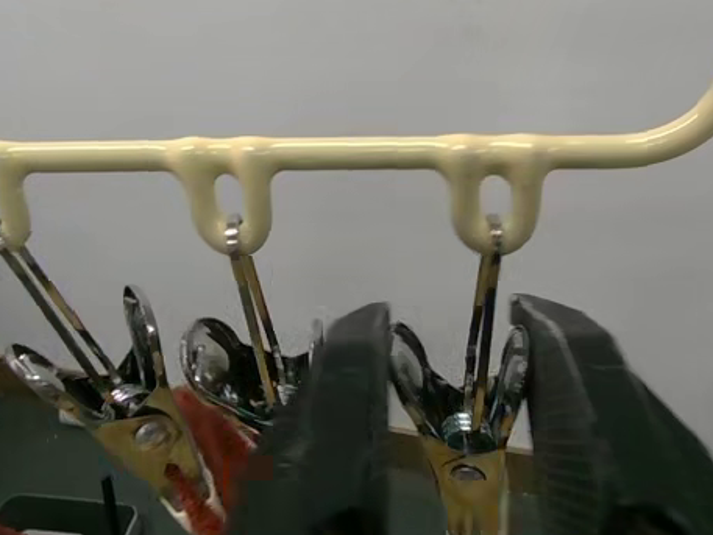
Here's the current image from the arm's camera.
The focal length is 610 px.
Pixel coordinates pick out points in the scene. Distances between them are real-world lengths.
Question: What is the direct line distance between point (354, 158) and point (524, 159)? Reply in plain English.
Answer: Around 3.8cm, point to point.

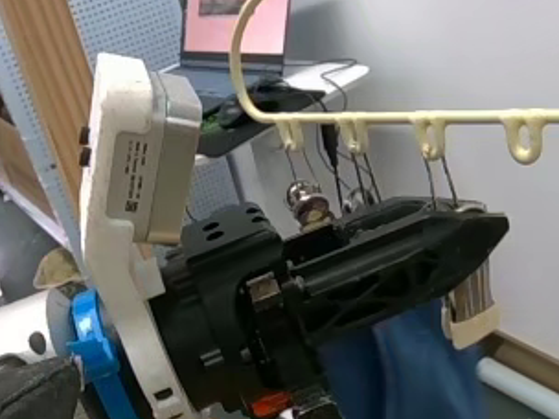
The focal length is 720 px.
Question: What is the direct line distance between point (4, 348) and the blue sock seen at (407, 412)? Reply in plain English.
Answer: Around 13.8cm, point to point.

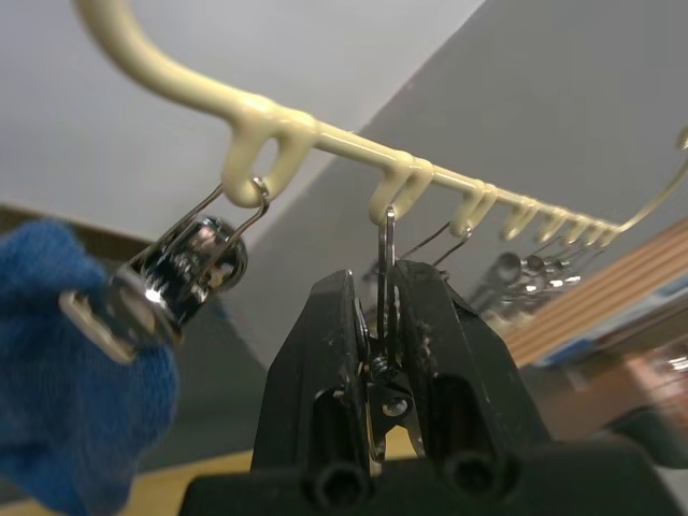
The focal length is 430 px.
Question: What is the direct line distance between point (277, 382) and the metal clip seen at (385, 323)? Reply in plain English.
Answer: Around 3.3cm, point to point.

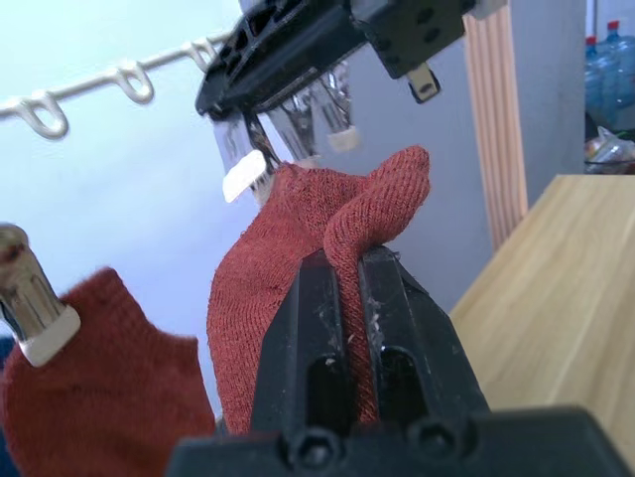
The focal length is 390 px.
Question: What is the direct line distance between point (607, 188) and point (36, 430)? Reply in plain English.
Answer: Around 54.7cm, point to point.

